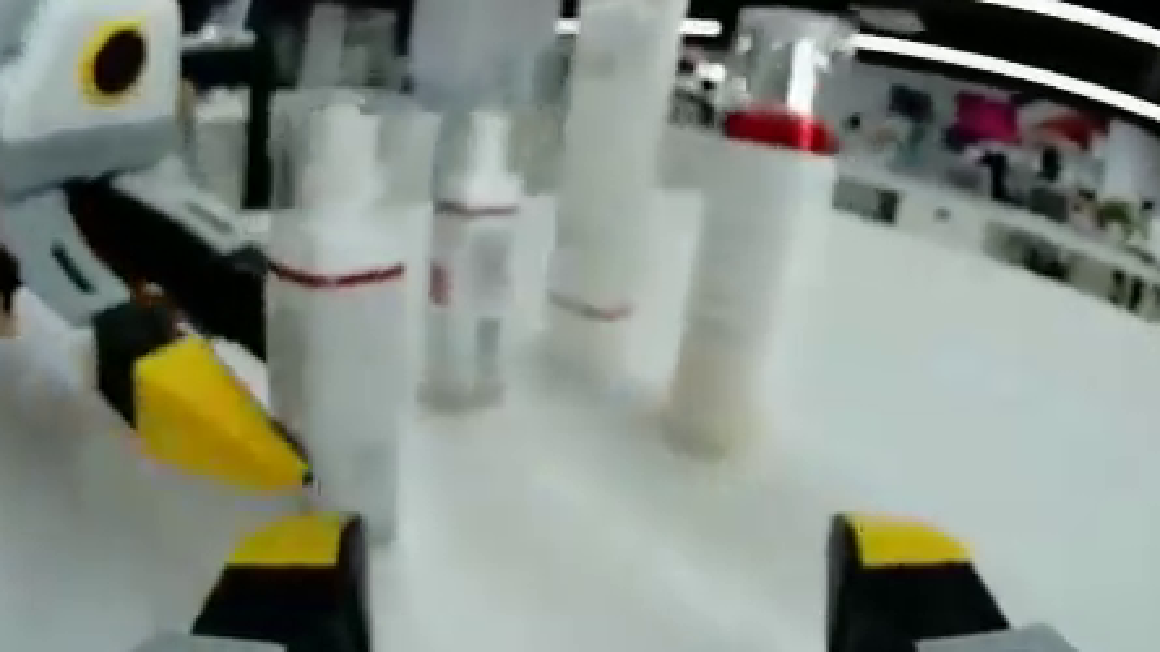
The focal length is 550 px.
Estimate how far from the lens the tall white tube seen at <624, 66> is. I need it in inches. Write numbers in words. eight inches
Distance, the small bottle seen at <480, 191> to the tall white tube seen at <624, 66>? I need it in inches. Write numbers in words. three inches
Please check if the small bottle seen at <480, 191>'s width goes beyond 0.8 inches. yes
